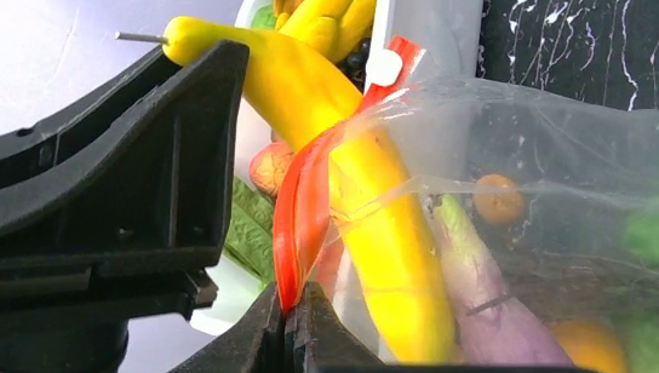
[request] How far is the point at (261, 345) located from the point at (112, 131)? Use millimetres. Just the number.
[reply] 114
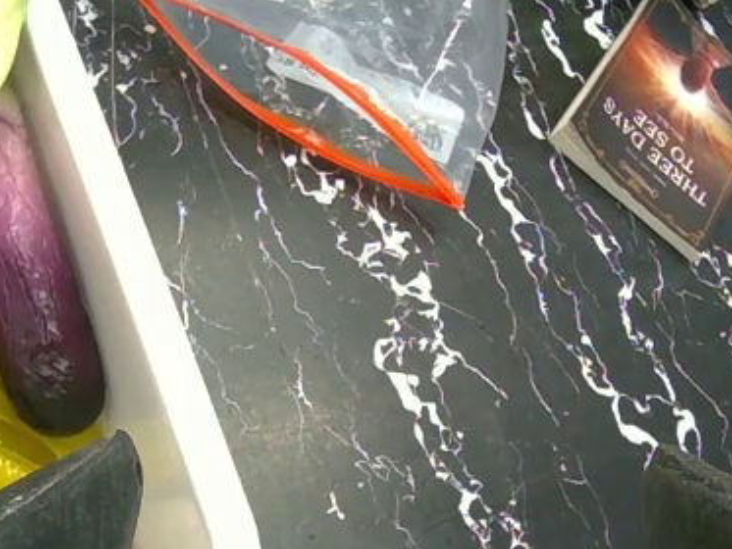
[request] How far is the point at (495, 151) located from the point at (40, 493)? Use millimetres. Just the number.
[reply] 519
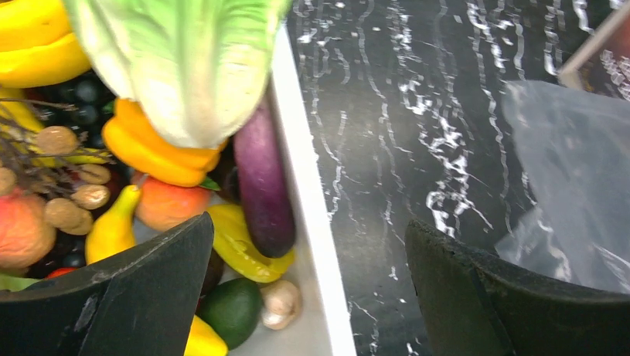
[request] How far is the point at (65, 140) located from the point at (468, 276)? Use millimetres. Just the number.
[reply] 265
